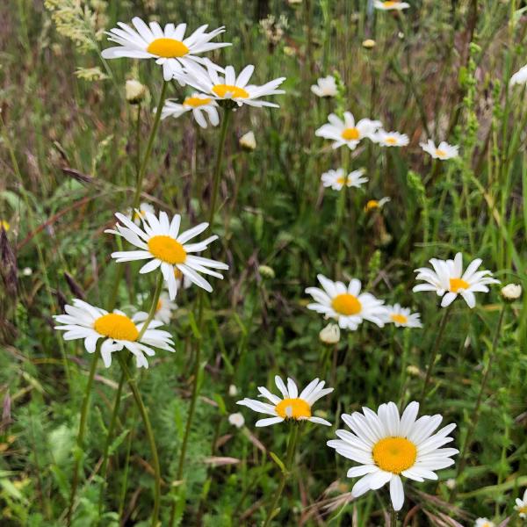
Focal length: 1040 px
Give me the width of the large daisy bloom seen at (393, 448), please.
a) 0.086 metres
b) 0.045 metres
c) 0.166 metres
b
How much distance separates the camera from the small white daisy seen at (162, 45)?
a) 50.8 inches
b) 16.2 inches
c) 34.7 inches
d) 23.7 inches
b
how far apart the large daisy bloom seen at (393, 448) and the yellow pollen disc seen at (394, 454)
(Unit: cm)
0.3 centimetres
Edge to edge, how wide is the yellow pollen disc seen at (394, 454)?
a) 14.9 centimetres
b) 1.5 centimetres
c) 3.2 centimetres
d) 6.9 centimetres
b
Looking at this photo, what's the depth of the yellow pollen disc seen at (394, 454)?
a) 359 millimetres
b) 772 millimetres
a
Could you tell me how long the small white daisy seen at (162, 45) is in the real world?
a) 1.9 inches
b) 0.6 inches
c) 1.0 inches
a
